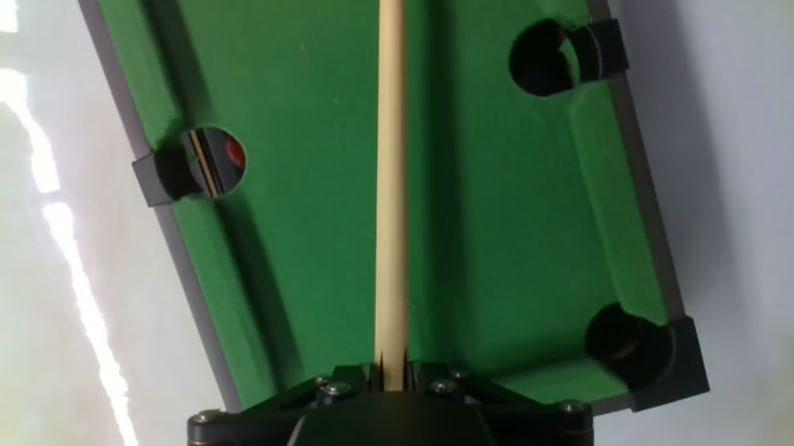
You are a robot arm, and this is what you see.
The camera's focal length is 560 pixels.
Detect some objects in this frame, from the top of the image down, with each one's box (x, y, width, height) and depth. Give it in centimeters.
green mini pool table: [81, 0, 627, 413]; 28.0 cm
red ball: [226, 136, 20, 34]; 29.0 cm

